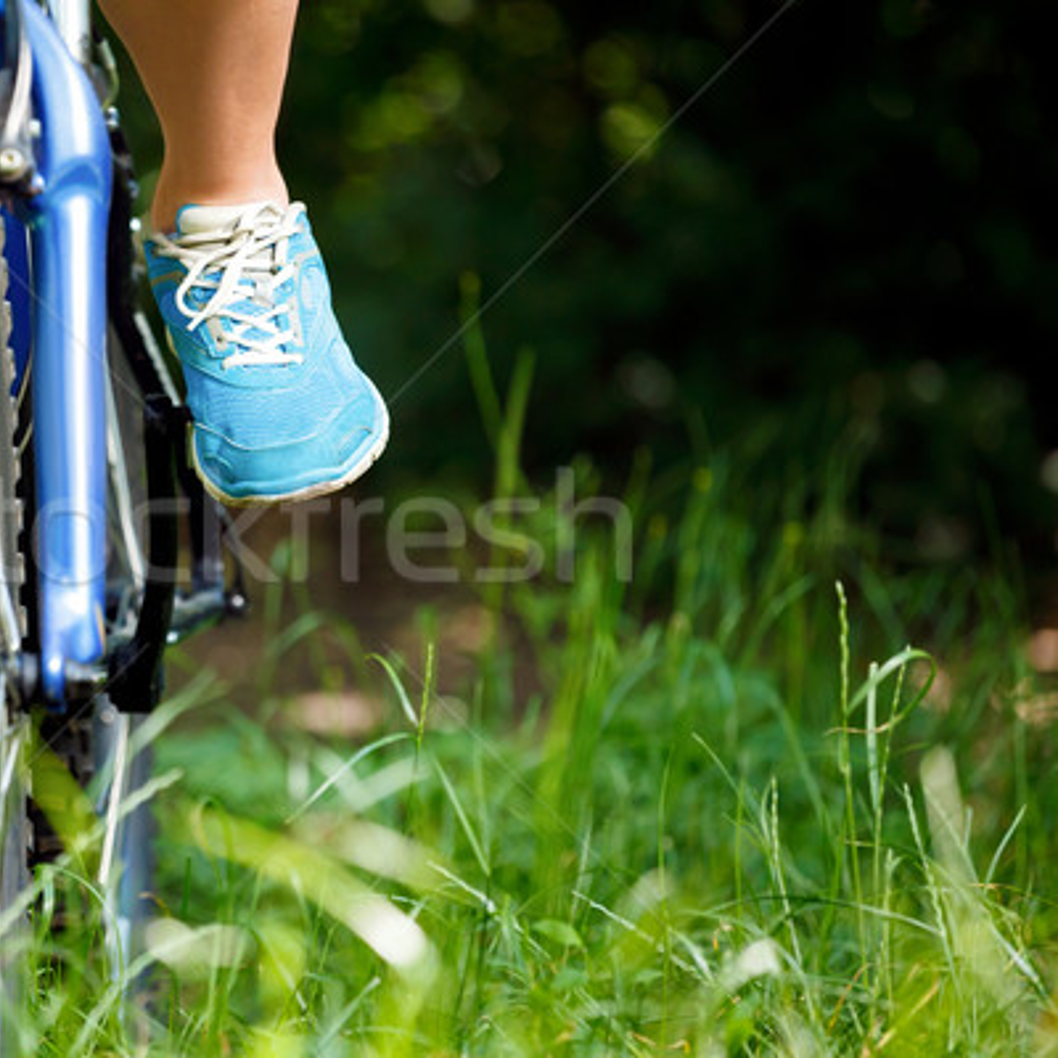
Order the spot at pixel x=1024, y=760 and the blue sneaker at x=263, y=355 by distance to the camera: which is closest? The blue sneaker at x=263, y=355.
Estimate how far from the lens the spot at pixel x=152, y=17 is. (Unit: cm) 117.0 cm.
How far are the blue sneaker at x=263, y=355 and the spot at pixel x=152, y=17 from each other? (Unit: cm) 17.6 cm.
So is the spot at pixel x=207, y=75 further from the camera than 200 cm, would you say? No.
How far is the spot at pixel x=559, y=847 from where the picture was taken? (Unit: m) 1.320 m.
